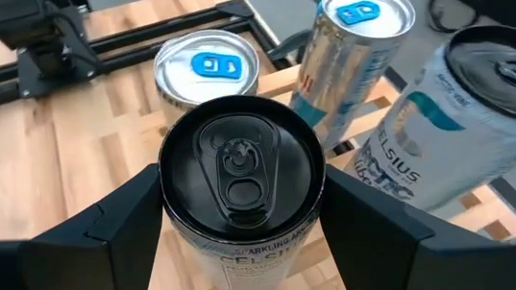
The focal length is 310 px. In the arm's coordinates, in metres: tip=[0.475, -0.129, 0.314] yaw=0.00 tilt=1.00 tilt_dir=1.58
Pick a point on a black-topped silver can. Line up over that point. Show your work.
Black-topped silver can: pixel (240, 174)
Where the gripper would land: (242, 175)
Error right in the image ≈ -0.002 m
Error up in the image ≈ -0.006 m
Image right, in the arm's axes = (cos(yaw), sin(yaw)) = (cos(0.00), sin(0.00)) = (1.000, 0.000)
Image up, in the arm's axes = (-sin(yaw), cos(yaw)) = (0.000, 1.000)
Move = error right × image right + error up × image up = -0.002 × (1.000, 0.000) + (-0.006) × (0.000, 1.000) = (-0.002, -0.006) m
Target = tip + move = (0.475, -0.129) + (-0.002, -0.006) = (0.473, -0.135) m
Length of the move = √((-0.002)² + (-0.006)²) = 0.006 m
Already lined up (within 0.02 m)? 0.006 < 0.02, so yes
